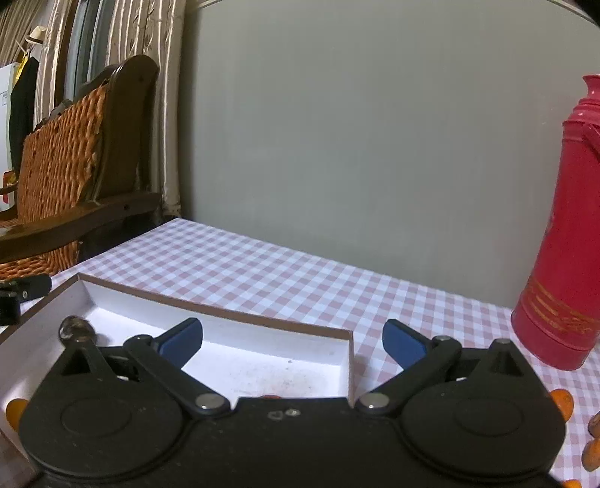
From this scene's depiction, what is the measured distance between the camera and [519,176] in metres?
0.302

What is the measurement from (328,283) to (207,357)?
0.677 feet

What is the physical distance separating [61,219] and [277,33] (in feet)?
1.779

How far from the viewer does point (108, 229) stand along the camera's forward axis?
50.5 centimetres

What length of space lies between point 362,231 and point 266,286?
0.641 ft

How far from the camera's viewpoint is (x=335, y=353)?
0.239 m

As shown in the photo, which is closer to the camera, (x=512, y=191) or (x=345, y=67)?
(x=512, y=191)

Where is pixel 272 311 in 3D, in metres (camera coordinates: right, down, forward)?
(-0.023, 0.069, 0.330)

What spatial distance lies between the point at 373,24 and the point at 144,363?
50.9cm

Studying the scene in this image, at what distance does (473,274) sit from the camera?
0.387 m

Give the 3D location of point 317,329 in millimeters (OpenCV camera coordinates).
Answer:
(22, 66, 240)

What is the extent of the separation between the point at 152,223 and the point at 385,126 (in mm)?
547

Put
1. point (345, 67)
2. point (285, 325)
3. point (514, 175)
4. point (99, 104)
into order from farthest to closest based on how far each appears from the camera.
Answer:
1. point (99, 104)
2. point (345, 67)
3. point (514, 175)
4. point (285, 325)

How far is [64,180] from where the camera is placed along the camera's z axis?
54.9 centimetres

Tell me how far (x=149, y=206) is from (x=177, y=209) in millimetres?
81

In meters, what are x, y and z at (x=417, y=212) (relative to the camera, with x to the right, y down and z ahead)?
(0.198, -0.065, 0.407)

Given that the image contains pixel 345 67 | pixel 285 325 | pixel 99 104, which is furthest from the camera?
pixel 99 104

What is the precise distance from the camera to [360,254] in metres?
0.481

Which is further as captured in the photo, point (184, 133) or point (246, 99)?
point (184, 133)

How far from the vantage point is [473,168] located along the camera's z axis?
33.9cm

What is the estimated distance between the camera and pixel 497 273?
1.192 feet

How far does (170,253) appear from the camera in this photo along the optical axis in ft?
1.471

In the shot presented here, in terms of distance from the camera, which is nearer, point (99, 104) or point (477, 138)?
point (477, 138)
